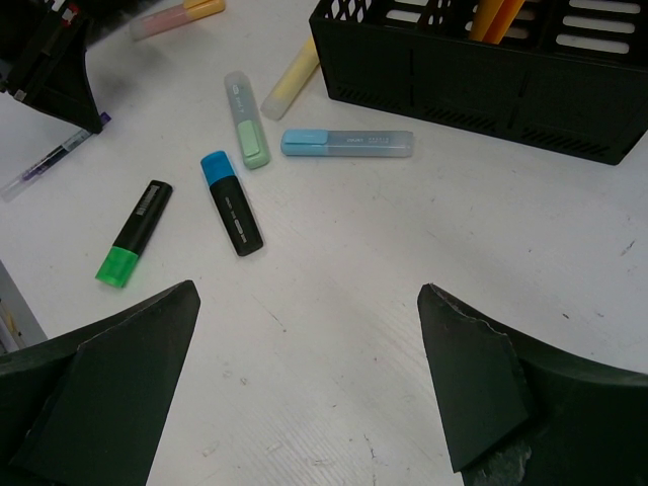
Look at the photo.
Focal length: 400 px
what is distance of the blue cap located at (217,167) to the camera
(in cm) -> Depth: 36.0 cm.
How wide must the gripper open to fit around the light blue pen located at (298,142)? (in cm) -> Something like 2.2 cm.
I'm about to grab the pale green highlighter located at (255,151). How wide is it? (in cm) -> My estimate is 2.4 cm.
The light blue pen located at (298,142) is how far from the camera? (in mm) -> Its depth is about 353 mm.
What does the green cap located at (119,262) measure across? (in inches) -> Just about 1.0 in.
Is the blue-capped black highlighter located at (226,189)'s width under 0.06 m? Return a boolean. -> true
